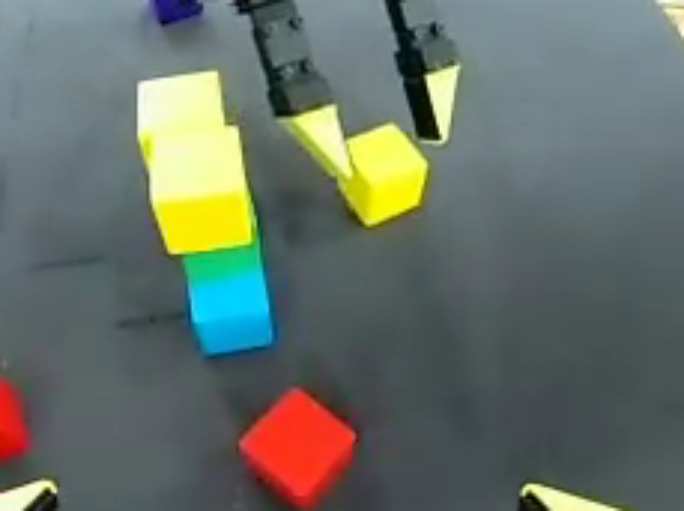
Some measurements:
Question: Suppose the blue cube near [228, 303] and the yellow cube near [386, 183] swapped positions. From the camera's view, which side of the blue cube near [228, 303] would the yellow cube near [386, 183] sit on, left or right?
[A] left
[B] right
Answer: [A] left

Question: After rotating the image 180 degrees, would the red cube near [300, 446] be shown lower than the yellow cube near [386, 183]?
[A] yes
[B] no
Answer: [B] no

Question: Where, left or right, would the blue cube near [228, 303] be in a left-right mirrored copy of the picture?
[A] right
[B] left
Answer: [A] right

